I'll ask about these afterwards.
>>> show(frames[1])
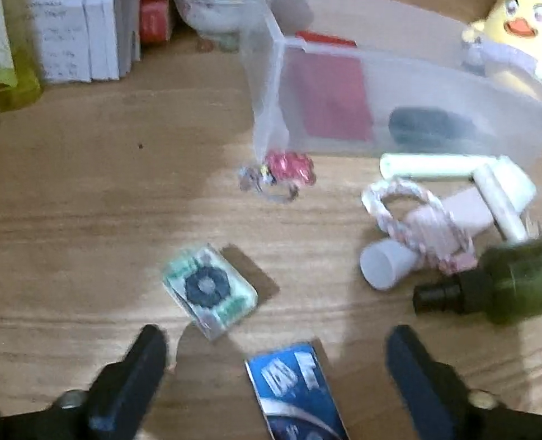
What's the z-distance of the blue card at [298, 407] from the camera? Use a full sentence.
The distance between the lens and the blue card at [298, 407] is 4.4 in.
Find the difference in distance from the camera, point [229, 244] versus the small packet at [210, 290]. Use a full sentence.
Seen from the camera, point [229, 244] lies further off than the small packet at [210, 290] by about 1.2 in.
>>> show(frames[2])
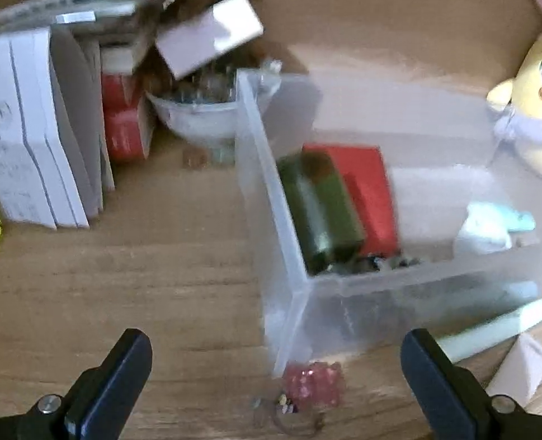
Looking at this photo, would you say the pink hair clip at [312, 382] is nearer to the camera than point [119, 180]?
Yes.
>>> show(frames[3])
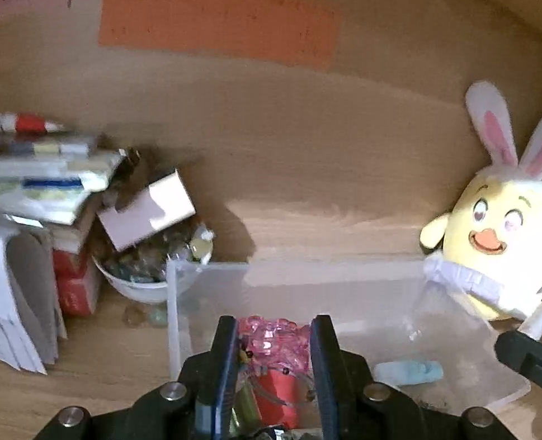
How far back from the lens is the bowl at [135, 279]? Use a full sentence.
Looking through the camera, the bowl at [135, 279] is about 9.9 in away.
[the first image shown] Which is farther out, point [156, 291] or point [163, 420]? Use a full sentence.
Between point [156, 291] and point [163, 420], the one lying at greater depth is point [156, 291].
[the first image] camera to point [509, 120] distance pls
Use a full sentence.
The z-distance from the camera to point [509, 120] is 7.9 in.
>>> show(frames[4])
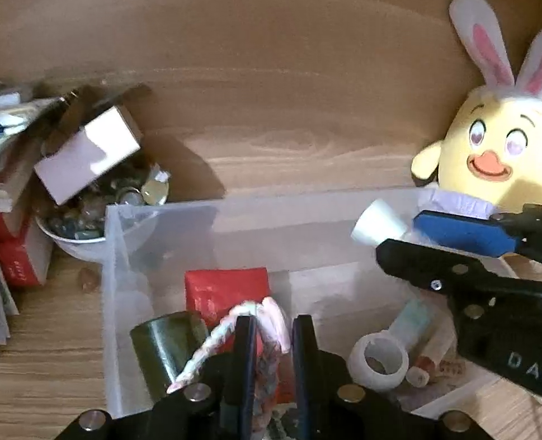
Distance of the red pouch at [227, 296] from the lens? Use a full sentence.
The camera sees the red pouch at [227, 296] at a depth of 8.4 in.
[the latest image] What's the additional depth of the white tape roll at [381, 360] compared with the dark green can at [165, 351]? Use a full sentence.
Subtracting the depth of the dark green can at [165, 351] from that of the white tape roll at [381, 360] gives 1.9 in.
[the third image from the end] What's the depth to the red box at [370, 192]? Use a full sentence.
The red box at [370, 192] appears at a camera distance of 8.4 in.
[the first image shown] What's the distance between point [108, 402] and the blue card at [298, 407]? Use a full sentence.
The estimated distance from the blue card at [298, 407] to point [108, 402] is 2.8 in.
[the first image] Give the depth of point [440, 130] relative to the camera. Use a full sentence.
In camera coordinates, point [440, 130] has a depth of 8.1 in.
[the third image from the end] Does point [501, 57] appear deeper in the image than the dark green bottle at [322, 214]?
Yes.
